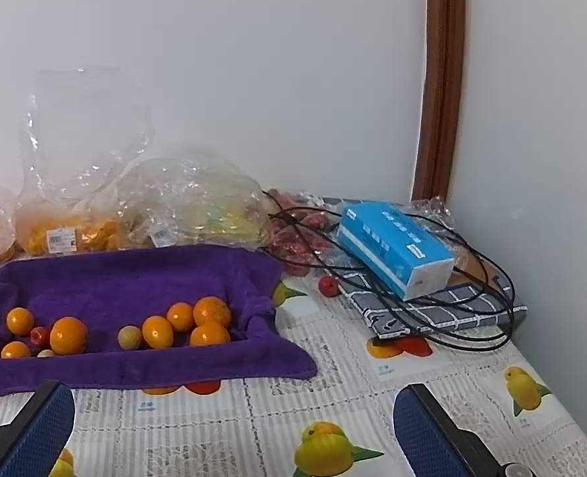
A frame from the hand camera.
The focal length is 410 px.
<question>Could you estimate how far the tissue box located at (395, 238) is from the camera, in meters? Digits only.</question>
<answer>0.517</answer>
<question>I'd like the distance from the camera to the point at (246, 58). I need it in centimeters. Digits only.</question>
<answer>62.1</answer>
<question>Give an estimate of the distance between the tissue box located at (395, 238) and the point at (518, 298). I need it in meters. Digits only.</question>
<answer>0.243</answer>
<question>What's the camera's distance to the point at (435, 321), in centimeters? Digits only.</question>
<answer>46.6</answer>
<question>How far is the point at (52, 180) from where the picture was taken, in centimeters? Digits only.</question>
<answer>39.6</answer>
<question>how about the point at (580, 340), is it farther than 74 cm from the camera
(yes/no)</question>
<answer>no</answer>
